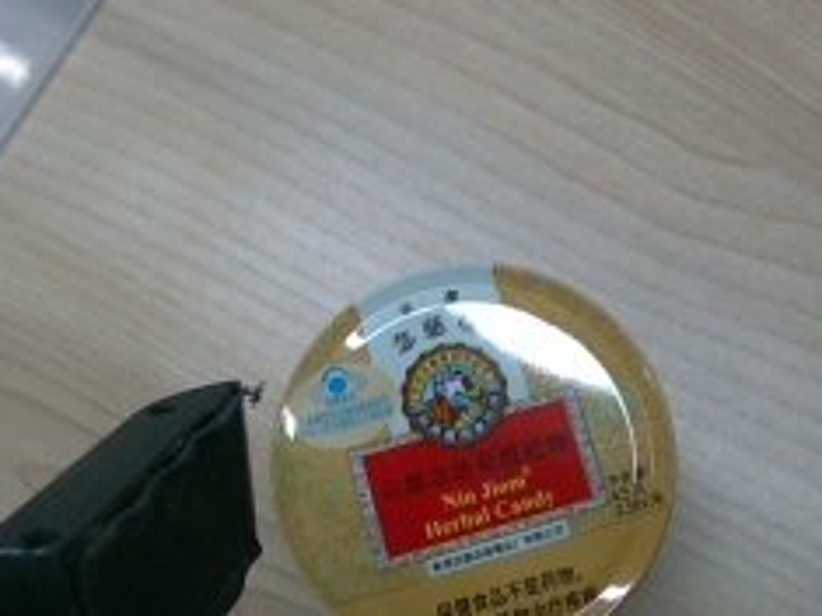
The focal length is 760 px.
1. From the camera, how far is the round candy tin at (473, 463)?
129 millimeters.
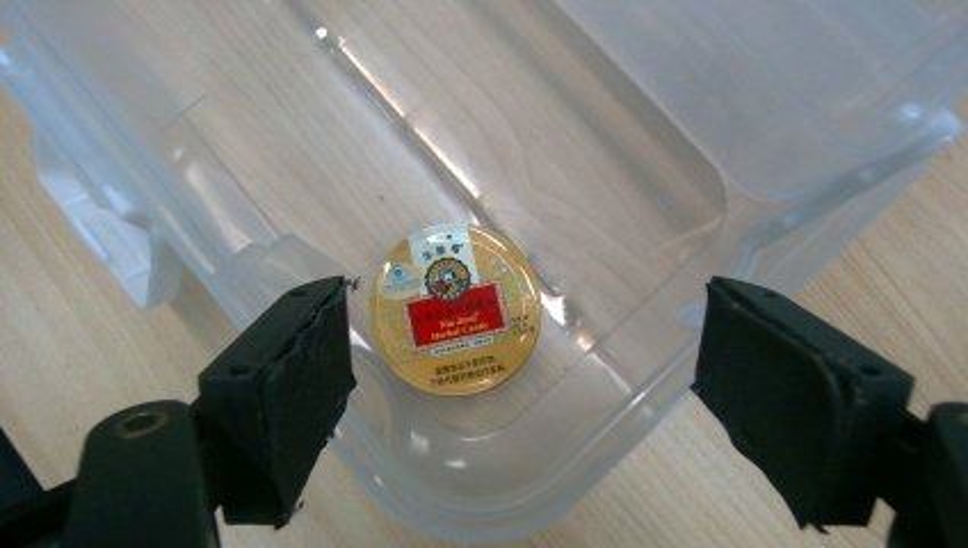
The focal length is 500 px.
2. From the camera, how far is the box at (681, 140)?
236 millimeters.
